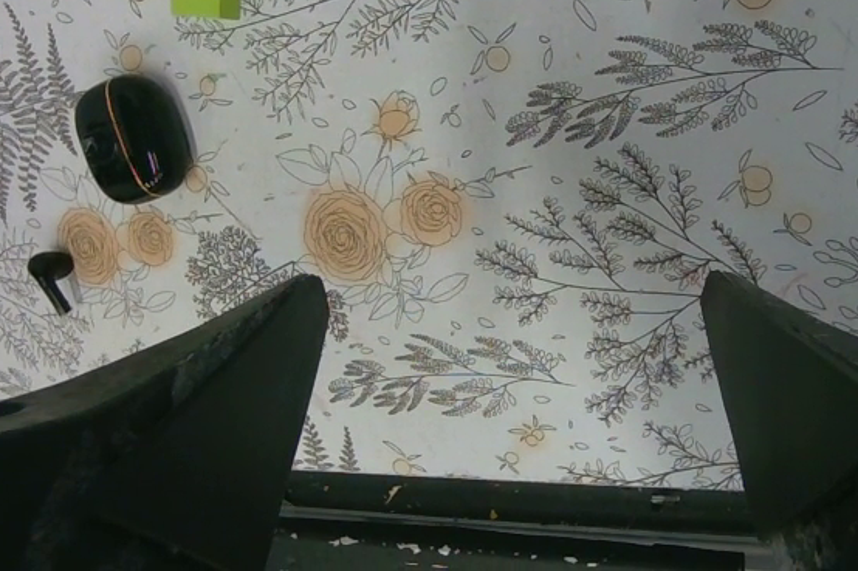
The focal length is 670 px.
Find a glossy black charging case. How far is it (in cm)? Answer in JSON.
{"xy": [130, 123], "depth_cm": 27.4}
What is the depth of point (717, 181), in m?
0.226
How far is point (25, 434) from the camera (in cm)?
6.3
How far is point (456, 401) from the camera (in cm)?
27.4
